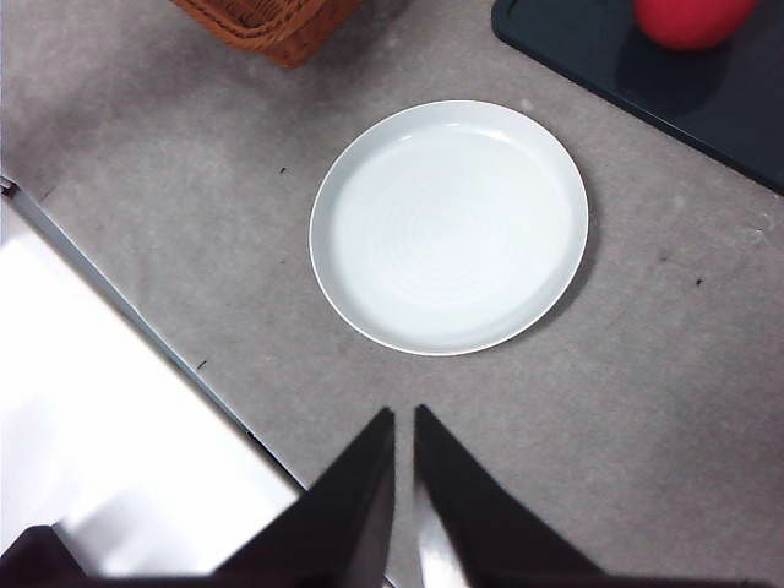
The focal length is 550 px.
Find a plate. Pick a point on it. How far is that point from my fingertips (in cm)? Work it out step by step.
Where the fingertips would meet: pixel (406, 425), depth ≈ 12.3 cm
Plate: pixel (450, 228), depth ≈ 38.0 cm
Forward = object depth − fingertip depth = 38.0 − 12.3 = 25.7 cm
Right of the fingertips ≈ 3.2 cm
Down from the fingertips ≈ -7.4 cm
Total distance = √(forward² + right² + down²) = √(25.7² + 3.2² + (-7.4)²) = 26.9 cm
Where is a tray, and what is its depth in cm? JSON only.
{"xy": [711, 104], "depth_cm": 36.7}
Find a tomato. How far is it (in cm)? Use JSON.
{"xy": [692, 21], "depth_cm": 34.2}
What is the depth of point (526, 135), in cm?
38.1
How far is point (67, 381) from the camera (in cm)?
40.7
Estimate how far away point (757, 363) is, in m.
0.317
